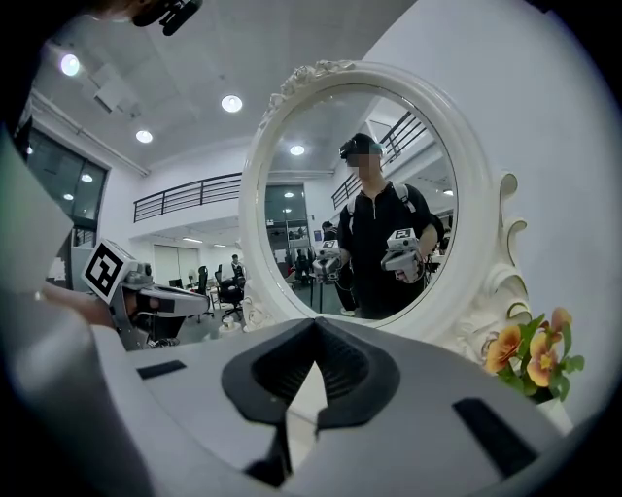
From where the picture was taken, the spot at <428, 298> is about 0.2 metres away.
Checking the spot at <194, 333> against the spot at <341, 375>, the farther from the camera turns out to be the spot at <194, 333>.
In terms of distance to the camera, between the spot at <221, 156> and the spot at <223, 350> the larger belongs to the spot at <221, 156>.
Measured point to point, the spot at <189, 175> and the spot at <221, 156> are 1.2 metres apart.
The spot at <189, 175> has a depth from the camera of 3.5 metres.
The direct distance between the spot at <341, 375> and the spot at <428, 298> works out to 0.2 metres.
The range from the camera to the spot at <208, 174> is 3.6 metres.
